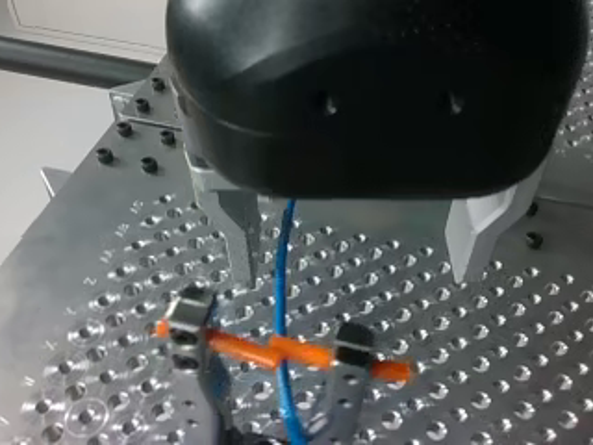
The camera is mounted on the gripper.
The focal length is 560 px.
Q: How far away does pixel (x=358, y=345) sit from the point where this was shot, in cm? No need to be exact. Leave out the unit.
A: 8
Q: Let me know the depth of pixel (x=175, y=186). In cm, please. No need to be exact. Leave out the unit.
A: 35
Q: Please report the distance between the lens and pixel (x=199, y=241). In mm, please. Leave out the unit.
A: 324
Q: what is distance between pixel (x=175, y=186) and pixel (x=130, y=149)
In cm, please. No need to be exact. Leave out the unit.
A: 5
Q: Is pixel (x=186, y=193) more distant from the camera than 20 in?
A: No.
